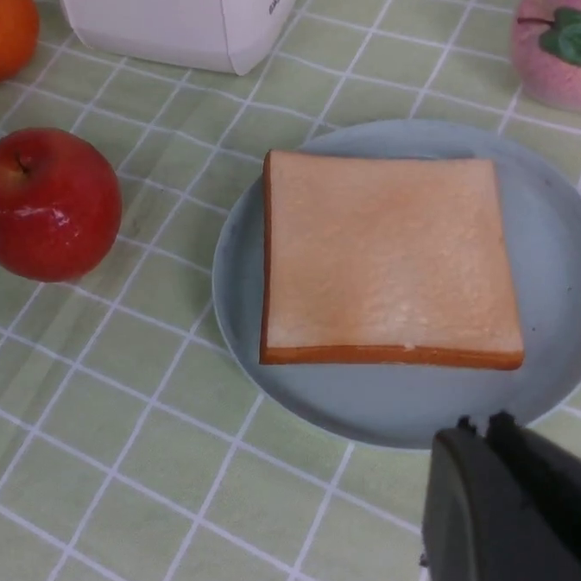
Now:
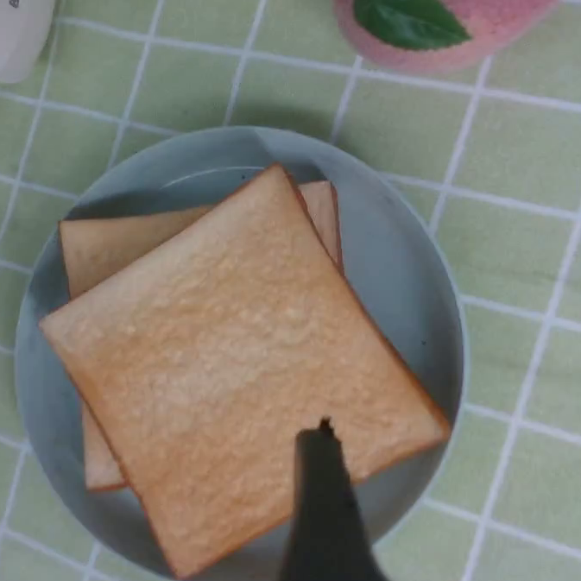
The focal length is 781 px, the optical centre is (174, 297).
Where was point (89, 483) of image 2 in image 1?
[268, 346]
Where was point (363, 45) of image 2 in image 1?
[537, 72]
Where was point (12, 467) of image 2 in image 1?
[173, 351]
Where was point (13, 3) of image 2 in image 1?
[270, 10]
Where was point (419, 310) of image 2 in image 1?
[560, 260]
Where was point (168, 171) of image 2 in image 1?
[362, 146]
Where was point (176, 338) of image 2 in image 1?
[375, 234]
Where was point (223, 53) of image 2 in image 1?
[406, 90]
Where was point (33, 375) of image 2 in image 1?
[221, 269]
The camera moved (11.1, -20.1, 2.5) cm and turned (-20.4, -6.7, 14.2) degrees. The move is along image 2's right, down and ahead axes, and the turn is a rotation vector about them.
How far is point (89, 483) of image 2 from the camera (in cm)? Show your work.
In image 1: (268, 346)
Lens distortion: small
Without the rotation = (268, 346) rotated by (20.4, 6.7, -14.2) degrees = (343, 22)
Shift in y = 22 - 483 = -461 px
Pixels from centre = 22 - 297 = -275 px
Depth = (focal length * move down - pixels from centre * move ahead) / shift = (781 * (-20.1) - (-275) * 2.5) / (-461) = (-15698.1 - (-687.5)) / (-461) = -15010.6 / (-461) = 32.6 cm
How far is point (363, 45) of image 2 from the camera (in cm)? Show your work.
In image 1: (537, 72)
Lens distortion: small
Without the rotation = (537, 72) rotated by (20.4, 6.7, -14.2) degrees = (627, -442)
Shift in y = -442 - 45 = -487 px
Pixels from centre = -442 - 297 = -739 px
Depth = (focal length * move down - pixels from centre * move ahead) / shift = (781 * (-20.1) - (-739) * 2.5) / (-487) = (-15698.1 - (-1847.5)) / (-487) = -13850.6 / (-487) = 28.4 cm
